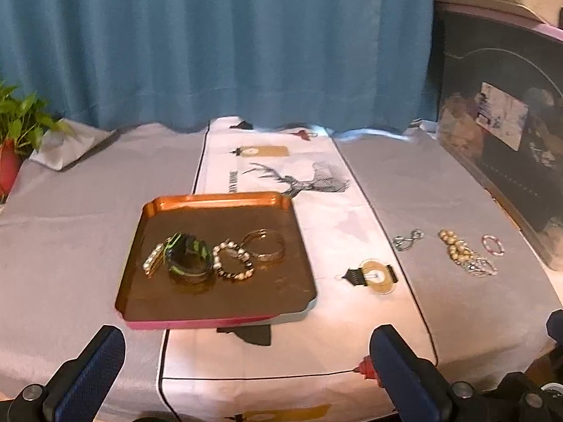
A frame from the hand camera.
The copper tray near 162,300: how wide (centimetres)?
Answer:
Approximately 26.3cm.
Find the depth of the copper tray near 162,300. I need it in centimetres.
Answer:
It's about 37.2cm away.
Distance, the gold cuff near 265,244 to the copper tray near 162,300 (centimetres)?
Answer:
Just about 17.1cm.
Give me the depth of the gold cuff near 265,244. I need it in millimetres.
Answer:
It's 445mm away.
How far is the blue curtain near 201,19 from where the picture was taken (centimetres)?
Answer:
Looks like 56.9cm.
